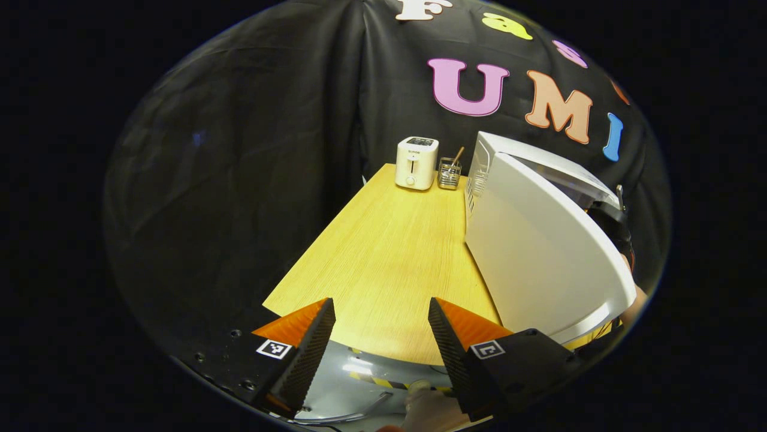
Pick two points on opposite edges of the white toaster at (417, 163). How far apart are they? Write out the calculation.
True size: about 12.2 cm
Endpoints: (396, 161), (435, 165)
Apparent size = sqrt((435 - 396)^2 + (165 - 161)^2) = 39 px
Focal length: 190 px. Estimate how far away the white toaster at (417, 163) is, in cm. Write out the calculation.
Distance from the camera = focal length * true size / apparent size = 190 * 12.2 / 39 = 59.4 cm
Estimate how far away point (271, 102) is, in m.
0.309
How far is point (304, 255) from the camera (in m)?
0.360
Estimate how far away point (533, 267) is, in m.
0.186
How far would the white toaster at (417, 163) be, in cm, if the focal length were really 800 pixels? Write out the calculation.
Distance from the camera = focal length * true size / apparent size = 800 * 12.2 / 39 = 250.3 cm
